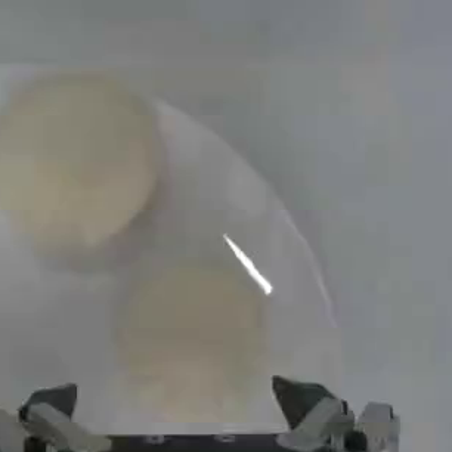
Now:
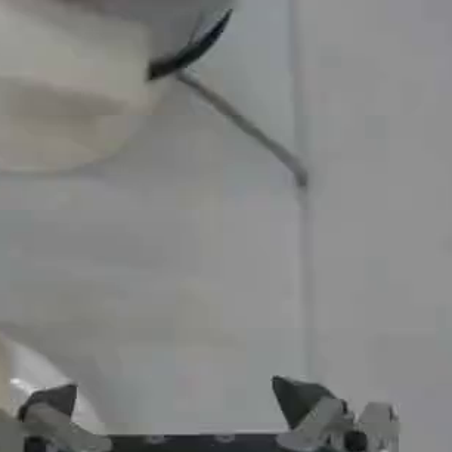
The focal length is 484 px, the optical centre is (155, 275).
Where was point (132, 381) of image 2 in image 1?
[302, 162]
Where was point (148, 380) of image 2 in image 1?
[322, 160]
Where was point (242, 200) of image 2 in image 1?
out of view
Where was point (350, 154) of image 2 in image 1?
out of view
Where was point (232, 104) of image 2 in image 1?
out of view
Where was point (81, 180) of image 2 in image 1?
out of view
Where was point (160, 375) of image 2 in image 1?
[337, 154]
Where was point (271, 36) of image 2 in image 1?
out of view
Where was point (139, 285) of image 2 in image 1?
[295, 34]
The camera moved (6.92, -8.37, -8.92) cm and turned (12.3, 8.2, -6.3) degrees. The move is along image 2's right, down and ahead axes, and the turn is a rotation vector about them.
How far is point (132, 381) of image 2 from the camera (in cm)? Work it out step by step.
Same point in image 1: (302, 162)
Lens distortion: small
Corrected for the turn = (302, 162) rotated by (-12.3, -8.2, 6.3) degrees = (232, 282)
Shift in x = 232 - 132 = 100 px
Pixels from centre = 232 - 155 = 77 px
Depth = (focal length * move right - pixels from centre * move ahead) / shift = (484 * 6.92 - 77 * (-8.92)) / 100 = (3349.28 - (-686.84)) / 100 = 4036.12 / 100 = 40.4 cm
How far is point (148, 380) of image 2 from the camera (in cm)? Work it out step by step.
Same point in image 1: (322, 160)
Lens distortion: small
Corrected for the turn = (322, 160) rotated by (-12.3, -8.2, 6.3) degrees = (250, 282)
Shift in x = 250 - 148 = 102 px
Pixels from centre = 250 - 155 = 95 px
Depth = (focal length * move right - pixels from centre * move ahead) / shift = (484 * 6.92 - 95 * (-8.92)) / 102 = (3349.28 - (-847.4)) / 102 = 4196.68 / 102 = 41.1 cm
